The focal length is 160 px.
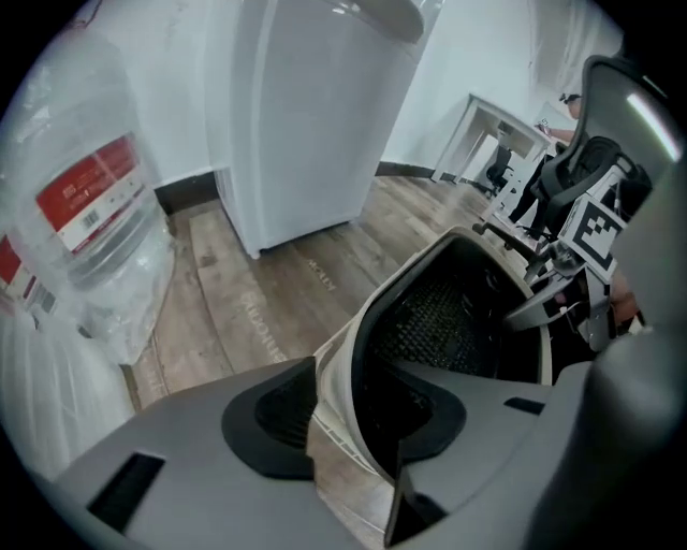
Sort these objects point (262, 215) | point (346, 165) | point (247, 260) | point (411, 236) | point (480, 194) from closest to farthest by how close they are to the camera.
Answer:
point (262, 215) → point (346, 165) → point (247, 260) → point (411, 236) → point (480, 194)

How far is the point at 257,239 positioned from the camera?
25.8 centimetres

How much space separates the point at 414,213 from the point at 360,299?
50.7 cm

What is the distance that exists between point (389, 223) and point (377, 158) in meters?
0.236

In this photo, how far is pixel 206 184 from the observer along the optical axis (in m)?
0.322

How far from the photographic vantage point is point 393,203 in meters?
0.609

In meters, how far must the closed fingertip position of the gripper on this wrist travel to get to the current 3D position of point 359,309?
0.185

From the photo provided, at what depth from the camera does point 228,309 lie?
9.08 inches

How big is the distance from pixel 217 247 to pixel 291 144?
0.838 ft

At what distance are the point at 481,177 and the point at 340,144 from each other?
3567 mm

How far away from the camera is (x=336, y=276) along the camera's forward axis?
32.5 centimetres

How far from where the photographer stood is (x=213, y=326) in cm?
20.9

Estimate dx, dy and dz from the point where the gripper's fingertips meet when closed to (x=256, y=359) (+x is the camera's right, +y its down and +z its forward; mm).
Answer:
(-135, 67, 94)

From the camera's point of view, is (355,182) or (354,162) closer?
(354,162)

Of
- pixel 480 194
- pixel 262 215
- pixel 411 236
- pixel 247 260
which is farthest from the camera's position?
pixel 480 194

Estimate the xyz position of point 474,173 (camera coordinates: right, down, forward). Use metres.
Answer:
(2.085, -1.634, 1.884)

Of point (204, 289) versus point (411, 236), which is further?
point (411, 236)

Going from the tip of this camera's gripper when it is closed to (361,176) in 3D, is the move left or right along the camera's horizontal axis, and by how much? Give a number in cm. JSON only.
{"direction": "right", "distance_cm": 2.9}

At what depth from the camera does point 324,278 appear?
0.315 meters

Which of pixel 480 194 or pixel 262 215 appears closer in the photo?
pixel 262 215

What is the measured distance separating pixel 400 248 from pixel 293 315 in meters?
0.335

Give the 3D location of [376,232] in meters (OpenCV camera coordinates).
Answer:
(0.095, -0.126, 0.451)

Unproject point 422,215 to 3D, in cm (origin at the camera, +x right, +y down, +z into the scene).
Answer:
(33.6, -26.0, 62.4)

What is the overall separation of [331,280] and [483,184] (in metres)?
3.688

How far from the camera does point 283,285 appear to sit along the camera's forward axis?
28.4cm

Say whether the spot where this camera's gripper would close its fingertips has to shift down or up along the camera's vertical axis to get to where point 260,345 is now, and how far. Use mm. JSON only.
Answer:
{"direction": "down", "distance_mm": 50}

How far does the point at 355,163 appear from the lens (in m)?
0.268
